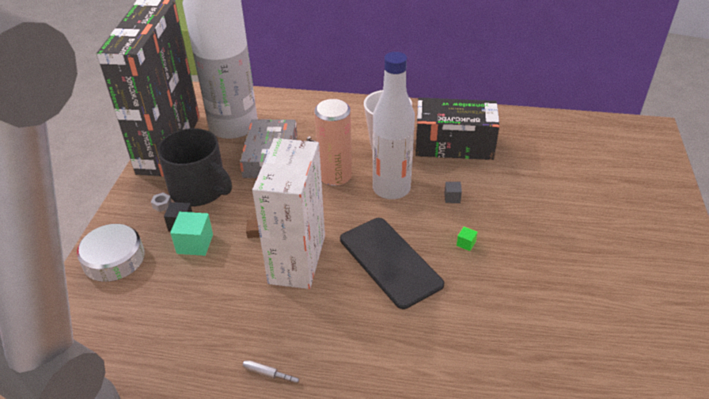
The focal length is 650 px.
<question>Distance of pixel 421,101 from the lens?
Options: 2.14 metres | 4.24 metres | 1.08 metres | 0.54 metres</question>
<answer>1.08 metres</answer>
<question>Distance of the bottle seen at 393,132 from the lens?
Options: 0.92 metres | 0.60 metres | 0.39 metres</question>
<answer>0.92 metres</answer>
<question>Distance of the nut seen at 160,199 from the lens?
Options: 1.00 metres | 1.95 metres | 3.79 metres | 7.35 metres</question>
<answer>1.00 metres</answer>
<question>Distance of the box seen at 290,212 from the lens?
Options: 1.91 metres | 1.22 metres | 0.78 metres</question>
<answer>0.78 metres</answer>
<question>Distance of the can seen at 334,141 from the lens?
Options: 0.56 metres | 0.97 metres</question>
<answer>0.97 metres</answer>
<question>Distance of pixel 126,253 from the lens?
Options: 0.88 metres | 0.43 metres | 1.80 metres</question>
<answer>0.88 metres</answer>
